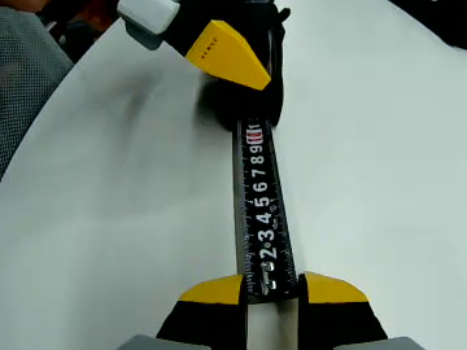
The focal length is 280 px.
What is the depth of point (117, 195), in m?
0.159
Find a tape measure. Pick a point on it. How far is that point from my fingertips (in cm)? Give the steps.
Where the fingertips would meet: pixel (282, 264), depth ~ 12.5 cm
Tape measure: pixel (263, 243), depth ~ 12.1 cm
Ahead = object depth - fingertip depth = 12.1 - 12.5 = -0.4 cm
Right of the fingertips ~ -0.9 cm
Down from the fingertips ~ -1.4 cm
Straight-line distance = sqrt(ahead**2 + right**2 + down**2) = sqrt((-0.4)**2 + (-0.9)**2 + (-1.4)**2) = 1.7 cm
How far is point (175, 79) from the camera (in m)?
0.253
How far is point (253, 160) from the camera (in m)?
0.161
